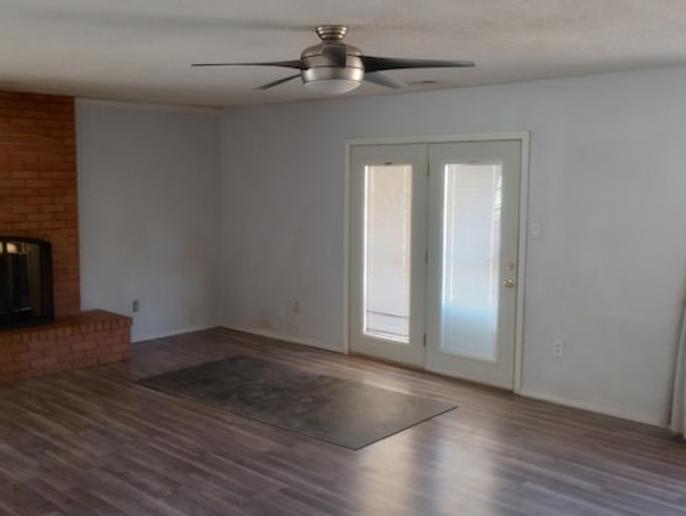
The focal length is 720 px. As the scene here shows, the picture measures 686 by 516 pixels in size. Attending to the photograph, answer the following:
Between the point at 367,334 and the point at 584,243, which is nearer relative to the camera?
the point at 584,243

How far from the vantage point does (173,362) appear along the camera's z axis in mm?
6239

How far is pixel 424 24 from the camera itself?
10.7 feet

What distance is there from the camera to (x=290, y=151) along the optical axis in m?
6.97

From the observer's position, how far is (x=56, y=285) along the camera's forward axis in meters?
6.37

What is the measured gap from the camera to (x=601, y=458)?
13.8ft

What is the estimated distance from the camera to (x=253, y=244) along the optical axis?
24.3ft

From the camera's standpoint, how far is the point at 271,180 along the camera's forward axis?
23.5 feet

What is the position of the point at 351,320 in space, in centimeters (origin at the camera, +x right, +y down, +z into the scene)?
(8, 57, 660)

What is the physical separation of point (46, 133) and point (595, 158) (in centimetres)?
453

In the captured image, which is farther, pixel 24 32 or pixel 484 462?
pixel 484 462

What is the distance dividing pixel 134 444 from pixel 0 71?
8.66 feet

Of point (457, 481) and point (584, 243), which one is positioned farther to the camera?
point (584, 243)

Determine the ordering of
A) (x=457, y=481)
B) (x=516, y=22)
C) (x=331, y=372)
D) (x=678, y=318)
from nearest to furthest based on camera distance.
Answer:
(x=516, y=22) → (x=457, y=481) → (x=678, y=318) → (x=331, y=372)

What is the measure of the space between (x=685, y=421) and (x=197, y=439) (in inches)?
119

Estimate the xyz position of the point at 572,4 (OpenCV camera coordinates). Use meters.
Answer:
(0.91, -1.00, 2.85)

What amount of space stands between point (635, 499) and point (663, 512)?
164mm

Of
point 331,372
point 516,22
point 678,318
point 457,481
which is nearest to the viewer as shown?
point 516,22

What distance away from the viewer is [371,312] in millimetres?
6440

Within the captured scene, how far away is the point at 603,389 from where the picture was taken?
5.02m

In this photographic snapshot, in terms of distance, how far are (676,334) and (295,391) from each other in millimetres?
2678

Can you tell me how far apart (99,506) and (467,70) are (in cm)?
338

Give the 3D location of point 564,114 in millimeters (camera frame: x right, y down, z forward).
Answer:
(1555, -1008, 5078)
